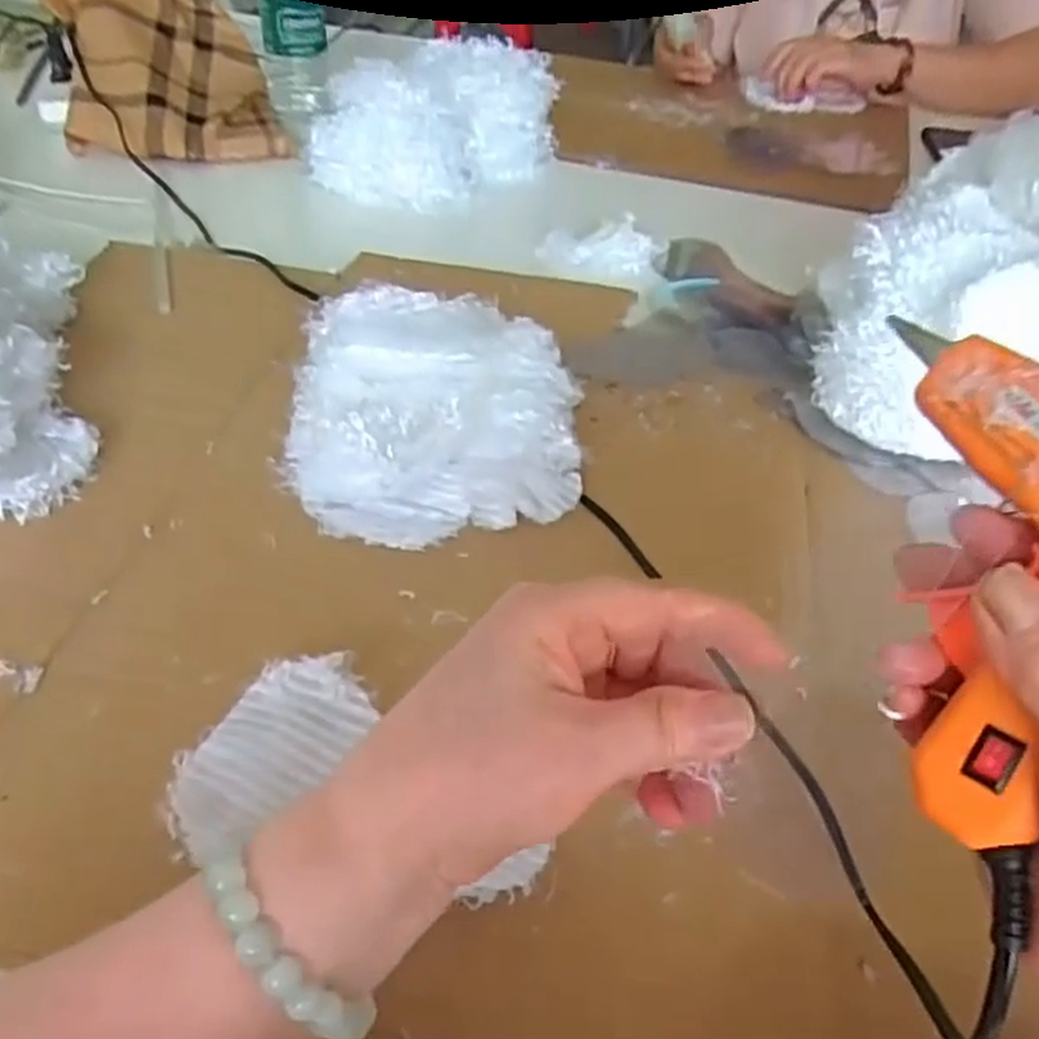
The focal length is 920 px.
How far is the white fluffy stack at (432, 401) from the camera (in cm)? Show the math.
Edges: (282, 455), (581, 455)
Real size ~ 17.3 cm
Size in the image = 581 - 282 = 299 px
Depth = focal length * real size / size in the image = 920 * 17.3 / 299 = 53.2 cm
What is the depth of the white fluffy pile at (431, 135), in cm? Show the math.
Edges: (306, 161), (558, 89)
Real size ~ 24.6 cm
Size in the image = sqrt((558 - 306)**2 + (161 - 89)**2) = 262 px
Depth = focal length * real size / size in the image = 920 * 24.6 / 262 = 86.4 cm
